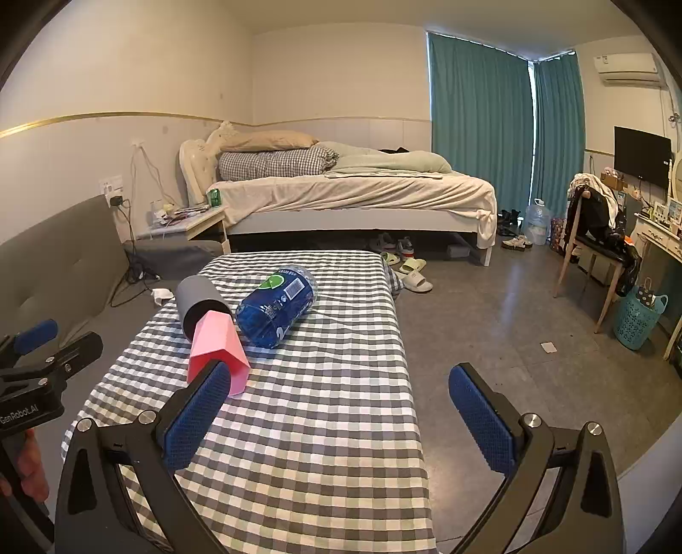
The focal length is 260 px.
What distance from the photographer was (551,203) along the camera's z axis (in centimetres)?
242.2

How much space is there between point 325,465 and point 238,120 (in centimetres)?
296.5

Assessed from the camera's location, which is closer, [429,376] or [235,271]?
[235,271]

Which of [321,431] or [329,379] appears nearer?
[321,431]

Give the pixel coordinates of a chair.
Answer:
(597, 247)

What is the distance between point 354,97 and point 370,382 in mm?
3151

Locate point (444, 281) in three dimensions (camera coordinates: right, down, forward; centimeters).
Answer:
(63.7, -3.1, 152.1)

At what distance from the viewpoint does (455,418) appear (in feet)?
2.323

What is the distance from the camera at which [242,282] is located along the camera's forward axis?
462 millimetres

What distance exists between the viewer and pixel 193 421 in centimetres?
7.1

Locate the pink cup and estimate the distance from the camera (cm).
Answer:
(220, 347), 22.4 cm

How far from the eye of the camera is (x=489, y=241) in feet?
5.148

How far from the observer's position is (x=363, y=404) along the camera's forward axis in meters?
0.237

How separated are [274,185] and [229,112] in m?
1.331

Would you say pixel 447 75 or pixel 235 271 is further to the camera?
pixel 447 75

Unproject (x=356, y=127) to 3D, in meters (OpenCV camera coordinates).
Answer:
(0.179, -1.816, 2.622)

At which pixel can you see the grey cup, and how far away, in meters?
(198, 307), 0.300 meters

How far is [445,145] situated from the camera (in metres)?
2.657

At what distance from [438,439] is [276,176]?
5.684 feet

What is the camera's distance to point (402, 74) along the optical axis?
89.46 inches
